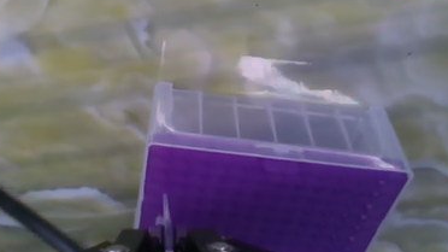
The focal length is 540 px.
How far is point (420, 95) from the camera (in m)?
0.276
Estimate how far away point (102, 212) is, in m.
0.347
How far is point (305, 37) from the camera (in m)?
0.256
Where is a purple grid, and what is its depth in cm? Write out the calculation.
Location: (304, 209)
Endpoints: (144, 194), (381, 220)
Size in the image = sqrt((381 - 144)**2 + (220 - 194)**2) = 238 px
True size ~ 11.7 cm
Distance from the camera = focal length * true size / size in the image = 540 * 11.7 / 238 = 26.5 cm
